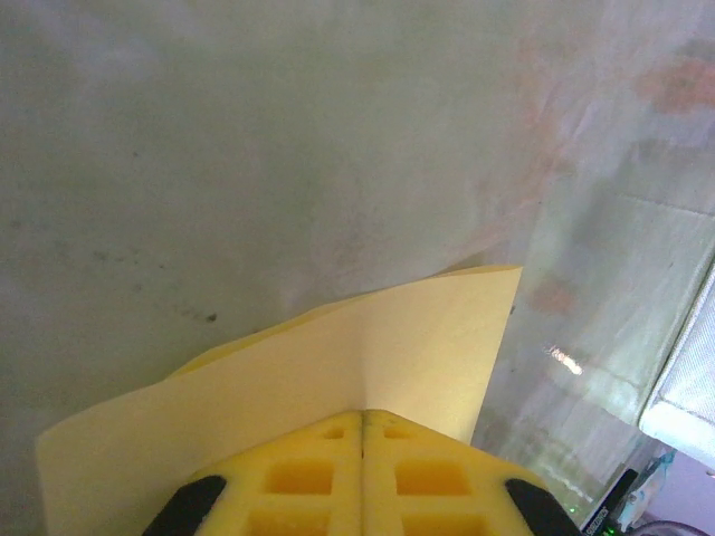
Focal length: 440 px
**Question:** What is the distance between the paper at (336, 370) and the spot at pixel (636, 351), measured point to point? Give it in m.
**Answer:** roughly 0.26 meters

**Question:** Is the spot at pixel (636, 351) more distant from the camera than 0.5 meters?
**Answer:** No

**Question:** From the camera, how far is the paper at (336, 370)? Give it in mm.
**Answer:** I'd say 81 millimeters.

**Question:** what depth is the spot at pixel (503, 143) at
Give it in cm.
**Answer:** It's roughly 9 centimeters from the lens.

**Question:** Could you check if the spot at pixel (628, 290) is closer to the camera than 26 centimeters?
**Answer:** Yes

